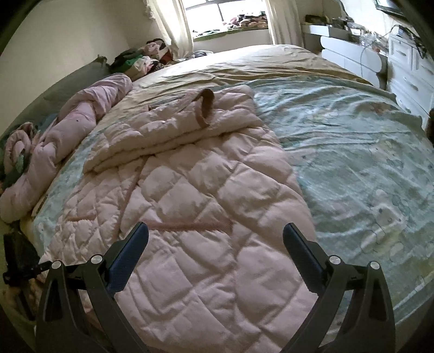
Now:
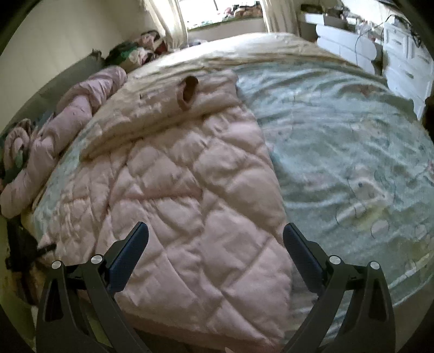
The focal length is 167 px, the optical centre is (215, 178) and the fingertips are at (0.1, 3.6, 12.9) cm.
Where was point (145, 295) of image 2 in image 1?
[173, 332]
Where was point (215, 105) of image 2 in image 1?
[236, 123]
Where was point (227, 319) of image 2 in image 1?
[264, 351]
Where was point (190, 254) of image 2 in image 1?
[223, 291]
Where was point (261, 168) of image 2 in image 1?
[293, 199]
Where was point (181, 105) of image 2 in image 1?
[200, 122]
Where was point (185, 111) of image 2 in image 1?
[204, 128]
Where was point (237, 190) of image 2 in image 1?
[271, 223]
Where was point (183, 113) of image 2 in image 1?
[201, 130]
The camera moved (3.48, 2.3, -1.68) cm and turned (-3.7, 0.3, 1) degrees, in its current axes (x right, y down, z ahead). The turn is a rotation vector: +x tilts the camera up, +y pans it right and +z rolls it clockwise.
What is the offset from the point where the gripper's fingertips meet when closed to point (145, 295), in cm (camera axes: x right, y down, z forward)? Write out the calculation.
Same point in image 1: (173, 332)
Lens distortion: too large to triangulate
Estimated depth ≈ 13.6 cm
Right of the camera ≈ -7.6 cm
Down from the camera ≈ 12.6 cm
Offset = (right, down, depth) - fingertips = (-7.6, 12.6, 13.6) - (0.1, 3.6, 12.9) = (-7.7, 9.0, 0.7) cm
Between the fingers? no
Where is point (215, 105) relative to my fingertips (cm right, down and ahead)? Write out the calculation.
Same point in image 1: (236, 123)
Lens distortion: small
Without the rotation = (236, 123) rotated by (3.7, -0.3, -1) degrees = (235, 110)
Shift in x = 235 - 215 = 20 px
Pixels from centre = 235 - 215 = 20 px
Depth = (focal length · move right - pixels from centre · move ahead) / shift = (167 · 3.48 - 20 · (-1.68)) / 20 = (581.16 - (-33.6)) / 20 = 614.76 / 20 = 30.7 cm
Right of the camera ≈ 0.0 cm
Down from the camera ≈ -14.5 cm
Offset = (right, down, depth) - fingertips = (0.0, -14.5, 30.7) - (0.1, 3.6, 12.9) = (-0.1, -18.1, 17.8) cm
Between the fingers? no
